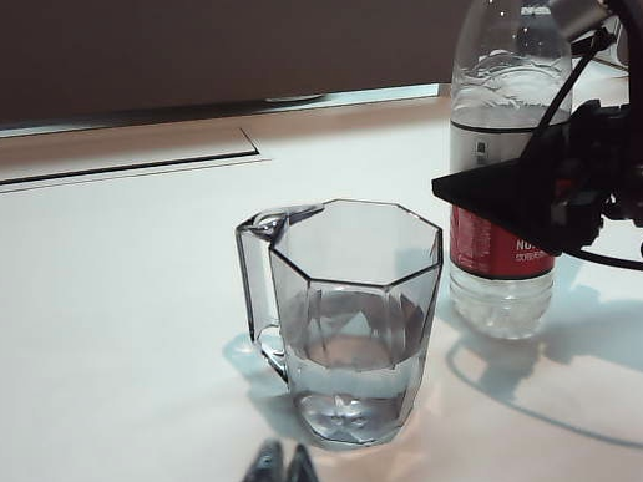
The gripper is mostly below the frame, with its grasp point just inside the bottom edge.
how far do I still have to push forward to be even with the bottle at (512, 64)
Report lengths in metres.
Something like 0.229m.

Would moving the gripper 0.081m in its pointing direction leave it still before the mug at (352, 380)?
Yes.

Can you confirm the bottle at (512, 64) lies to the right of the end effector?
Yes.

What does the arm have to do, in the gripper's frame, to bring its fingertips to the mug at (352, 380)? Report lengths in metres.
Go 0.013m to the right, 0.104m down and 0.131m forward.

